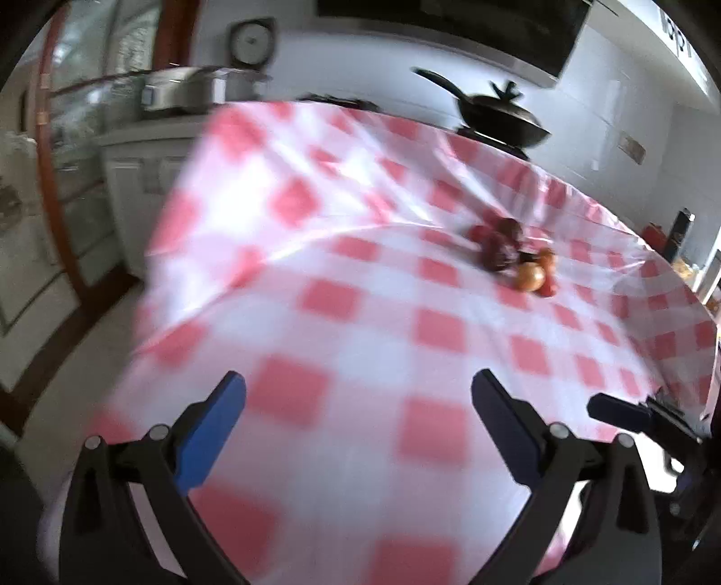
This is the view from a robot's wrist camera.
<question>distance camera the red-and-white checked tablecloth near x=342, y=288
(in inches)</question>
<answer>Somewhere near 11.7 inches.</answer>
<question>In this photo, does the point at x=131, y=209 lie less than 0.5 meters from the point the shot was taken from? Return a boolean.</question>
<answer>False</answer>
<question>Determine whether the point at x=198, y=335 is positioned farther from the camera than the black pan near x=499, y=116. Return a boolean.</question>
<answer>False</answer>
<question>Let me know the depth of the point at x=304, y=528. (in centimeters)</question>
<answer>Maybe 12.0 centimeters.</answer>
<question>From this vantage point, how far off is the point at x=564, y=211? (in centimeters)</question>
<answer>Roughly 43.1 centimeters from the viewpoint.</answer>
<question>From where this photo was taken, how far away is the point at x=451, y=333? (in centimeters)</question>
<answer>I'd estimate 27.5 centimeters.</answer>
